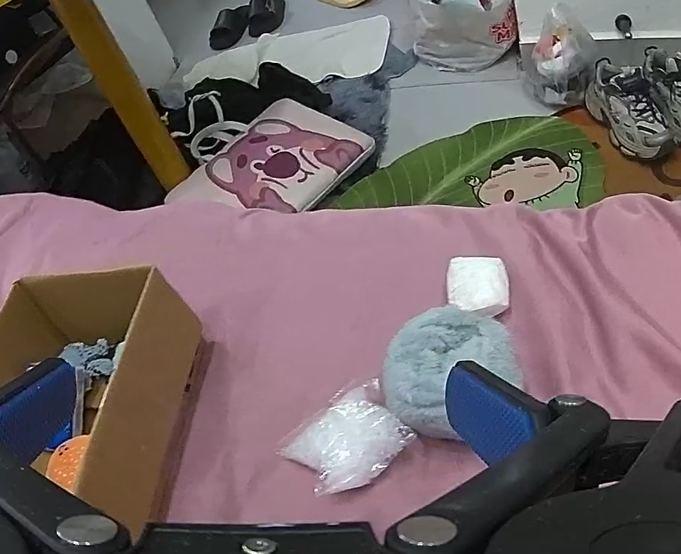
Along the viewing direction, how far away is point (x=177, y=212) in meters? Tell me briefly.
0.573 metres, roughly.
Along the viewing direction, how far away is the bead bag at (x=345, y=446) in meters? Tell me briefly.
0.348 metres, roughly.
Along the viewing direction, how far away is point (x=507, y=74) in meters? Tell me briefly.
1.289 metres, roughly.
Along the viewing direction, how far away is point (x=579, y=124) in meters? Tell me briefly.
1.122 metres, roughly.
Along the viewing direction, how far away is point (x=294, y=260) in meters? Tell me briefly.
0.490 metres, roughly.
Along the viewing direction, how far away is point (x=229, y=389) in meters? Tell me briefly.
0.429 metres, roughly.
